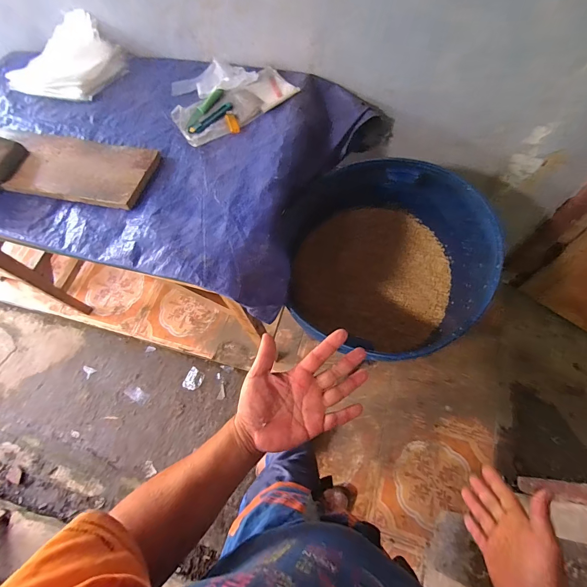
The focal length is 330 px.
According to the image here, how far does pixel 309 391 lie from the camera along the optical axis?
0.41 metres

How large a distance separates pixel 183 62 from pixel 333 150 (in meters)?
0.58

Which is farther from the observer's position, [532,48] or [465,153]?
[465,153]

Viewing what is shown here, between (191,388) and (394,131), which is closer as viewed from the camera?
(394,131)

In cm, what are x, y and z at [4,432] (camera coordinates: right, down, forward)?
(-119.5, 57.4, 136.3)

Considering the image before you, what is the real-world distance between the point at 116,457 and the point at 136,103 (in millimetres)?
1295

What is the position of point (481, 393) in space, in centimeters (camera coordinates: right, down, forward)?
(76.6, 40.8, 134.2)

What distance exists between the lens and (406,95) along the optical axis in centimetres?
94.3

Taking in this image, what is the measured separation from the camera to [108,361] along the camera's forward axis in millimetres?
1510

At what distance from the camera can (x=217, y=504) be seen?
382 millimetres

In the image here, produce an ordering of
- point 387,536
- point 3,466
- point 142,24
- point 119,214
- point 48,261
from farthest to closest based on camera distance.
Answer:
point 48,261, point 3,466, point 387,536, point 142,24, point 119,214

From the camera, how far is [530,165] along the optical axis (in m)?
1.02

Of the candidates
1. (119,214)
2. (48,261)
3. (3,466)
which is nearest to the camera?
(119,214)

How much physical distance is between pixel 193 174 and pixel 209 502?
2.273 ft

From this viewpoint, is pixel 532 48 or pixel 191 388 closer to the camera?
pixel 532 48

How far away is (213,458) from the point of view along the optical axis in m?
0.39

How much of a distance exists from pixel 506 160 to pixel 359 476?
117.6 cm

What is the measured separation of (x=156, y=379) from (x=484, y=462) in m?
1.35

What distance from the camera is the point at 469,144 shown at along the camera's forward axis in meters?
1.01

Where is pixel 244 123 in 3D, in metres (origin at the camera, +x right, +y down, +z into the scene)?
(-0.127, -0.443, 0.857)

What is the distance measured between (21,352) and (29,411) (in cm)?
31.1

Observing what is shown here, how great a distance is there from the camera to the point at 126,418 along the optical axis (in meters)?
1.40

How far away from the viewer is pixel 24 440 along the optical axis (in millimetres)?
1349
